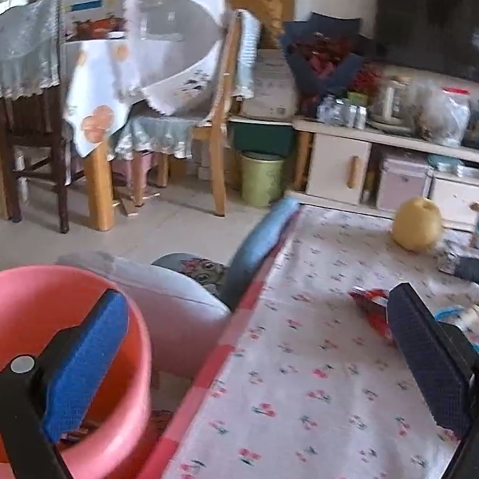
Consider the pink bin at (11, 312). Is the green bin at (263, 187) to its right or its left in the image?
Answer:
right
is the pink bin at (11, 312) down or up from the green bin at (263, 187) in the frame
Answer:
down
width of the green bin at (263, 187) more than 3 inches?
Answer:
yes
Look at the green bin at (263, 187). Is the pink bin at (11, 312) farther from the camera than that, or closer?
Answer:
closer
